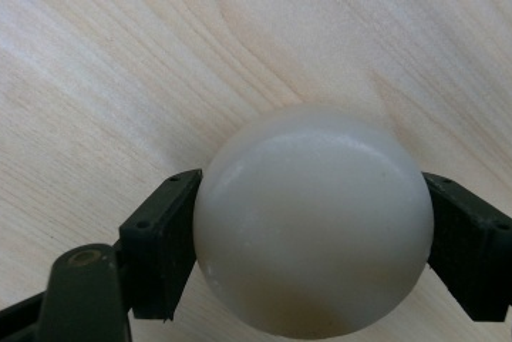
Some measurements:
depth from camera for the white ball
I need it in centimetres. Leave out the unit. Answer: 7.4
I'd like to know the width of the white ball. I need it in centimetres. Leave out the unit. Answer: 6.2
